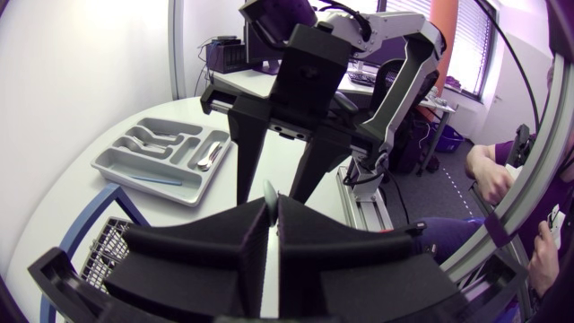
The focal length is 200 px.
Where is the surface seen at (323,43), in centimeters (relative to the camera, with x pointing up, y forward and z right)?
(6.6, 11.7, 2.9)

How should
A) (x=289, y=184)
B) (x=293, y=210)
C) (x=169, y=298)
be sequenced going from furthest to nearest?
(x=289, y=184)
(x=293, y=210)
(x=169, y=298)

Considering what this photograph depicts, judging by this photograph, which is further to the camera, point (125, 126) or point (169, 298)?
point (125, 126)

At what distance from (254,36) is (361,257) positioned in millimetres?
1275

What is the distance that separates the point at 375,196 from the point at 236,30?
7.281 ft

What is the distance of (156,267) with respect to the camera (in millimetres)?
35

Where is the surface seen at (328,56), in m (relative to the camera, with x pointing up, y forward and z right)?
(0.056, 0.115, 0.031)

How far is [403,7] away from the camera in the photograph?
1766 millimetres

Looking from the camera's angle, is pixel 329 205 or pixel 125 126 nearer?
pixel 329 205

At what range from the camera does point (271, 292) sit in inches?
10.42

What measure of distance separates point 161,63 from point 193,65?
0.376 meters

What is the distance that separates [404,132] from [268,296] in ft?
4.258

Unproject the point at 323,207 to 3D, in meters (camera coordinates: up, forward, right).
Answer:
(-0.135, 0.426, 0.098)

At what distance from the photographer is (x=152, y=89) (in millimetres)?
964

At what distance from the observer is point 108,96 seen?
0.627 meters

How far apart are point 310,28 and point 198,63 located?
5.014 ft

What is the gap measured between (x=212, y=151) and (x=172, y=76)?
21.44 inches

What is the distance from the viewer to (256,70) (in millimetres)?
1392

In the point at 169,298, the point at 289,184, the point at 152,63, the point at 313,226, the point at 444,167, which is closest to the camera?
the point at 169,298

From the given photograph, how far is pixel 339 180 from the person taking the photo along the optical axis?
1.583ft

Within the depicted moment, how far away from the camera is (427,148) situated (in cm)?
187.5

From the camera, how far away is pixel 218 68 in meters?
1.278

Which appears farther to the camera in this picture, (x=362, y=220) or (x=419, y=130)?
(x=419, y=130)
